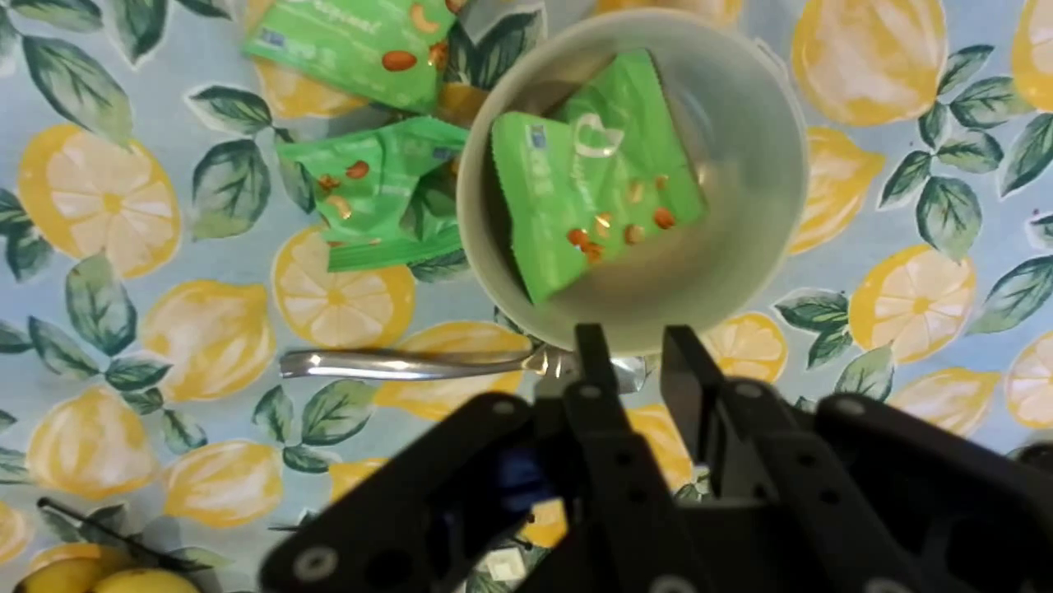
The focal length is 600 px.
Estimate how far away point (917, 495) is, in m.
0.107
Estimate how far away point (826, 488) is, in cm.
9.1
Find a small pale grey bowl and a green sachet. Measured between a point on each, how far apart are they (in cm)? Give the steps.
Small pale grey bowl: pixel (761, 207), depth: about 26.9 cm
Green sachet: pixel (568, 193), depth: about 25.3 cm
Gap in the image plane: about 8.7 cm
Depth gap = 26.9 - 25.3 = 1.6 cm
Distance = sqrt(gap in the image plane^2 + depth gap^2) = sqrt(8.7^2 + 1.6^2) = 8.8 cm
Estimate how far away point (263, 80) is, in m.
0.279
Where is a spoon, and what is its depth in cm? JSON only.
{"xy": [419, 364], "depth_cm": 34.3}
